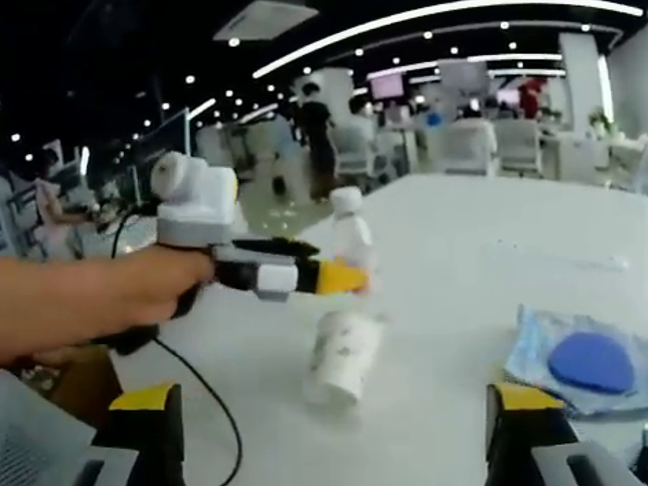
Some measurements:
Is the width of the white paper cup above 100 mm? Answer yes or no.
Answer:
No
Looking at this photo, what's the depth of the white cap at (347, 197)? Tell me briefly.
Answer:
The white cap at (347, 197) sits about 299 mm away.
